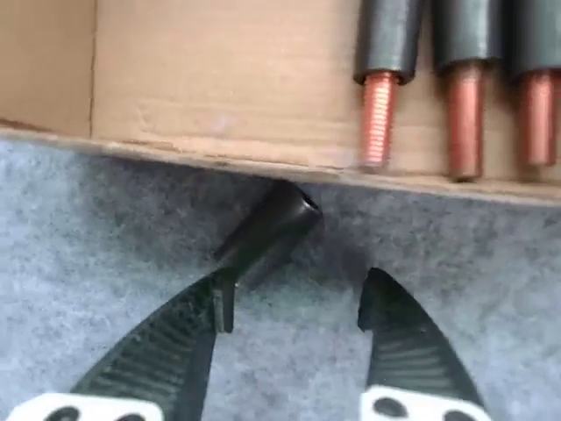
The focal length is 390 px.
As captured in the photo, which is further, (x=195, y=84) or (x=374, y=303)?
(x=195, y=84)

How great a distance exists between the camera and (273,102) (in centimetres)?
13.8

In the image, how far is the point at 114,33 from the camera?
147 mm

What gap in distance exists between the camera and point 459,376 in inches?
3.32

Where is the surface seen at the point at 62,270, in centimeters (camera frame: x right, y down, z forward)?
(-9.0, 2.4, 15.8)

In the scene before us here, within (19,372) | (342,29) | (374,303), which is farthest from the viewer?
(19,372)

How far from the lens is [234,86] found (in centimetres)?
14.0

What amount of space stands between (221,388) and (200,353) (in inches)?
2.23

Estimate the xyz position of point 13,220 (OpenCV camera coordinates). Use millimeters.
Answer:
(-113, 4, 163)

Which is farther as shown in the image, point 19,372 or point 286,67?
point 19,372

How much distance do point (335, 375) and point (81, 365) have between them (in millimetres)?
101

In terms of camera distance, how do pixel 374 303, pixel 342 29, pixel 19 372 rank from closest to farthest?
pixel 374 303, pixel 342 29, pixel 19 372

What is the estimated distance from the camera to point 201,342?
0.328 ft

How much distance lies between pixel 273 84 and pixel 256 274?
0.220ft

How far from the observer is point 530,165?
123mm

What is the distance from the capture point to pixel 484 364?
12.7 cm

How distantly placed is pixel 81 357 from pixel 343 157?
0.423 feet

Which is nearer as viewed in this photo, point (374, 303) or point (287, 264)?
point (374, 303)

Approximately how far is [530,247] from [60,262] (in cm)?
17.0

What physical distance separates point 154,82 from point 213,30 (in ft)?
0.09

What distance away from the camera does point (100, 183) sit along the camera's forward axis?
15.5cm

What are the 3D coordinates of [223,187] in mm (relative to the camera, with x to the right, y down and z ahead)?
(-23, -9, 144)

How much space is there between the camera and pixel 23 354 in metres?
0.16
